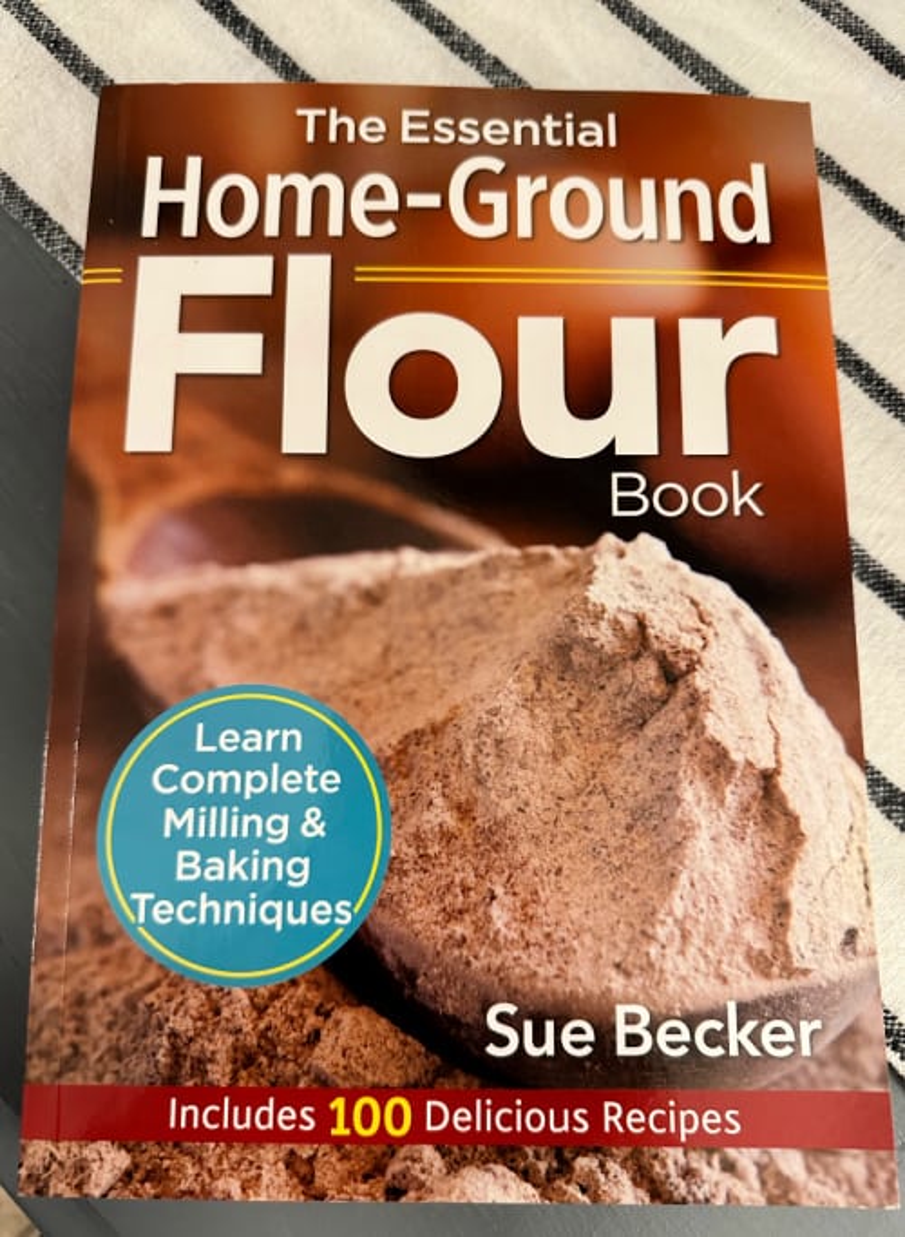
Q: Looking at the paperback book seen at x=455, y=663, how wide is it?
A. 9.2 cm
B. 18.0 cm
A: B
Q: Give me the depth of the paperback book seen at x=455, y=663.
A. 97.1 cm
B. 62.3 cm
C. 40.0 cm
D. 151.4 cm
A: C
